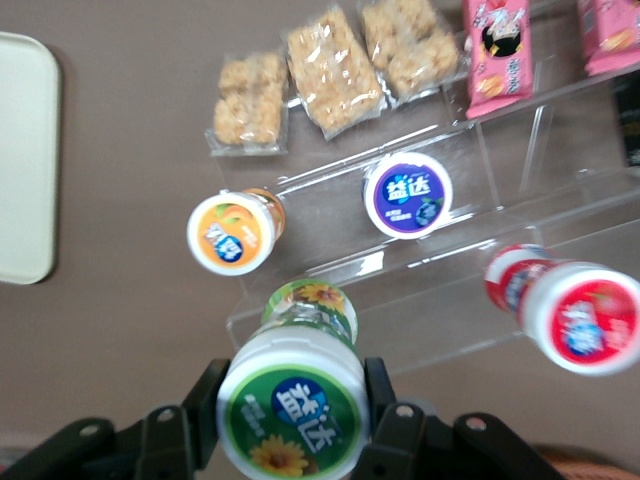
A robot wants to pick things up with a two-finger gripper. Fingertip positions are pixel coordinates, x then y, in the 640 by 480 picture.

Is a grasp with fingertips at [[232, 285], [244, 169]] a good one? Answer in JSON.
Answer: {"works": true}

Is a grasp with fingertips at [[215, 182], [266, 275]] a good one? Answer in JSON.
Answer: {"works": true}

